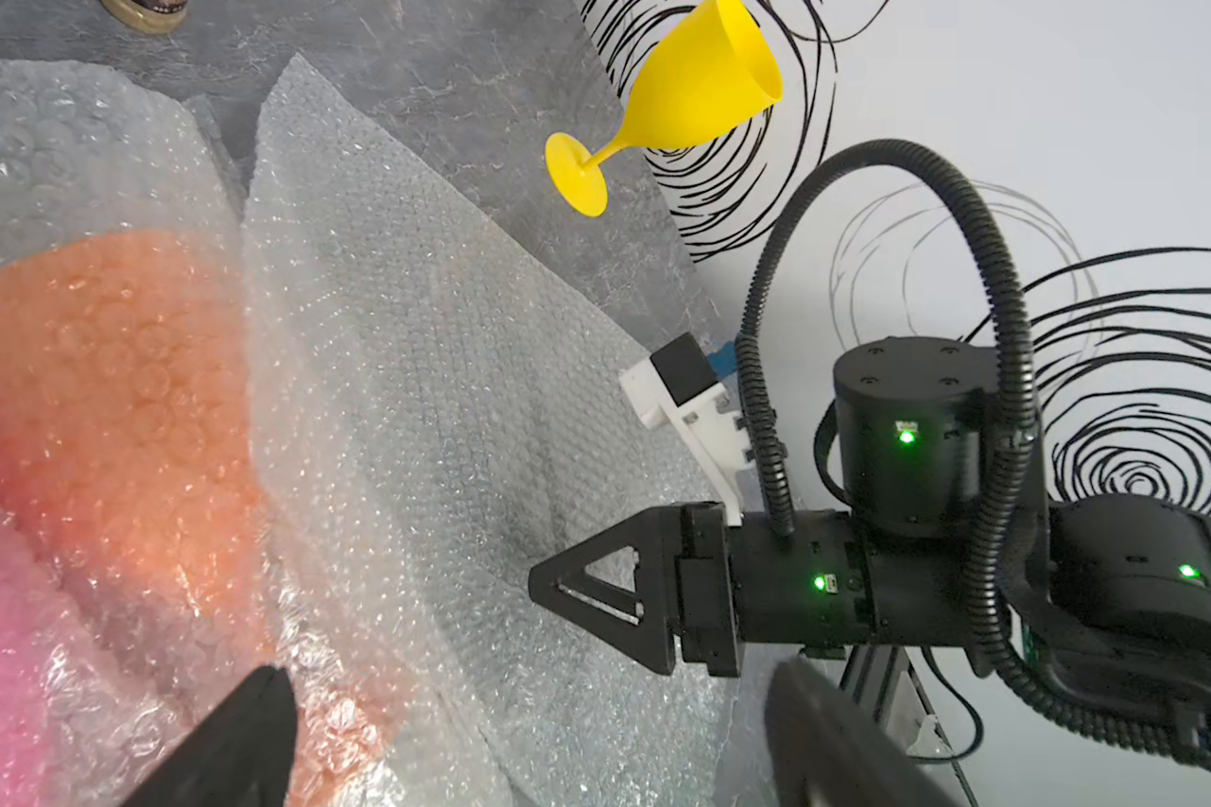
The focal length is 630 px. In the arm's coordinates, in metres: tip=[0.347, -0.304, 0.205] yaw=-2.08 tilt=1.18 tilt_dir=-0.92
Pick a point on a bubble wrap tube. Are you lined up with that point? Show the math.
Bubble wrap tube: pixel (454, 446)
Going straight down, the gripper lands at: (143, 714)
Gap right in the image ≈ 0.119 m
Gap up in the image ≈ 0.119 m
Image right, in the arm's axes = (cos(yaw), sin(yaw)) = (cos(-2.08), sin(-2.08)) = (-0.487, -0.873)
Image up, in the arm's axes = (-sin(yaw), cos(yaw)) = (0.873, -0.487)
Move = gap right × image right + gap up × image up = 0.119 × (-0.487, -0.873) + 0.119 × (0.873, -0.487) = (0.046, -0.162) m
Target = tip + move = (0.347, -0.304) + (0.046, -0.162) = (0.393, -0.466) m
Length of the move = √(0.046² + (-0.162)²) = 0.168 m
Lined up (within 0.02 m)? 0.168 ≥ 0.02, so no
